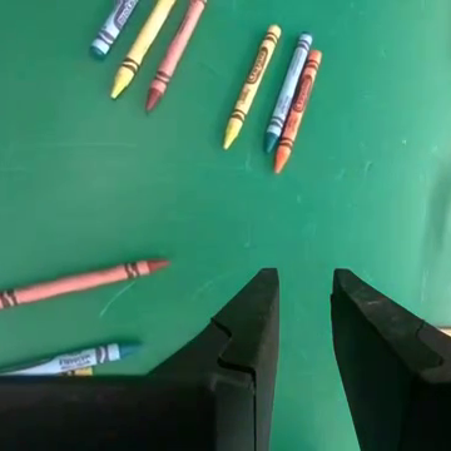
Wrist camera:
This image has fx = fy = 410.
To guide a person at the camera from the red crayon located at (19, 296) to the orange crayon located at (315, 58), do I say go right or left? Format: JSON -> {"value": "right"}
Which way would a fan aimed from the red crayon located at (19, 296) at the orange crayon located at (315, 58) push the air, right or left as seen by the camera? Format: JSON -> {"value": "right"}
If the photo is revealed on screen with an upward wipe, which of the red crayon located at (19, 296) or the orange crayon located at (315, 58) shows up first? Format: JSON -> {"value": "the red crayon"}
